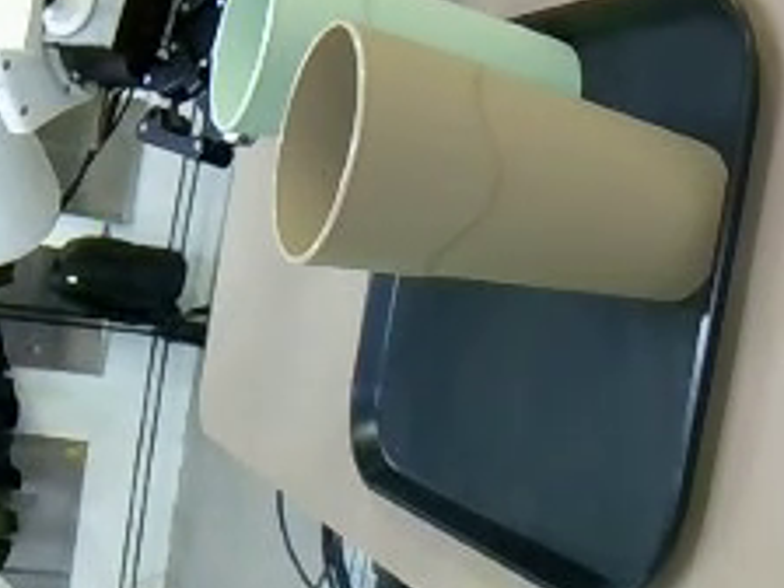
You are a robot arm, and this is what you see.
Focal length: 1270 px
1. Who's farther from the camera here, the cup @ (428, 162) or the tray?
The tray, I'd say.
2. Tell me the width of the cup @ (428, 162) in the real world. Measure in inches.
Probably around 2.9 inches.
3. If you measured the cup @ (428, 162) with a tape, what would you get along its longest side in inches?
It's 6.5 inches long.
